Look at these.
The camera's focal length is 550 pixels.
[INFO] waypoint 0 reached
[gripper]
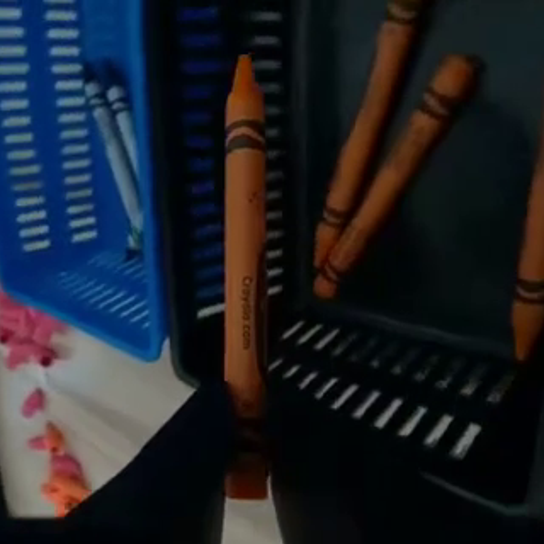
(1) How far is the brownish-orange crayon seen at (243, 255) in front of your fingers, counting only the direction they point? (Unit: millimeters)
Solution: 8 mm
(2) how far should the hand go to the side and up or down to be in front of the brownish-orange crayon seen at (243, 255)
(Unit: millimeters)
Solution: 2 mm to the left, then 29 mm up
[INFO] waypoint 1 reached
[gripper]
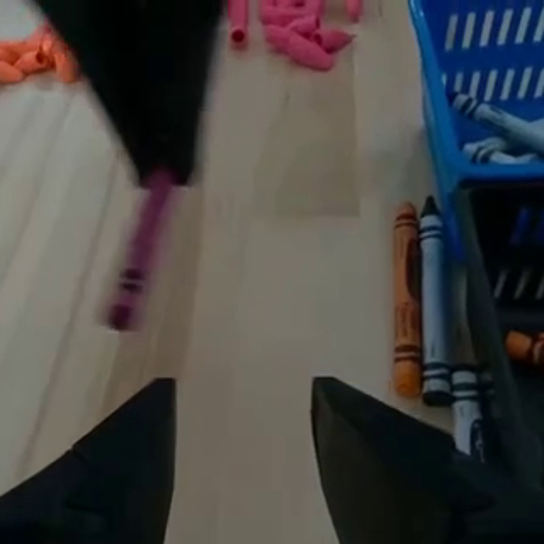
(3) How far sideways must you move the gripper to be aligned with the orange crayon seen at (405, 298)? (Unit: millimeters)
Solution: 61 mm to the right
